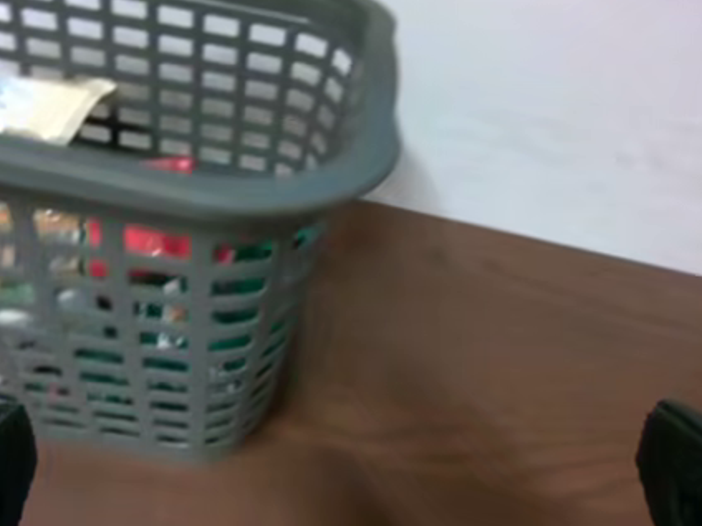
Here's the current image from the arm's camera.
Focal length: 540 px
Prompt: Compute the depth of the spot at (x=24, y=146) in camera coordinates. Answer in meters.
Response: 0.181 m.

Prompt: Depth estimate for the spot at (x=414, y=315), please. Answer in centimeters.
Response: 55.3 cm.

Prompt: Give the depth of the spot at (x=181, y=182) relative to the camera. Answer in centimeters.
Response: 18.3 cm.

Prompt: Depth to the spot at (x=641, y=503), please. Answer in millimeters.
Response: 437 mm.

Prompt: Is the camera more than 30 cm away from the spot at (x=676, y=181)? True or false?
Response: True.

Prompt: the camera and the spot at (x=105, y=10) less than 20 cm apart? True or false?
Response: False.

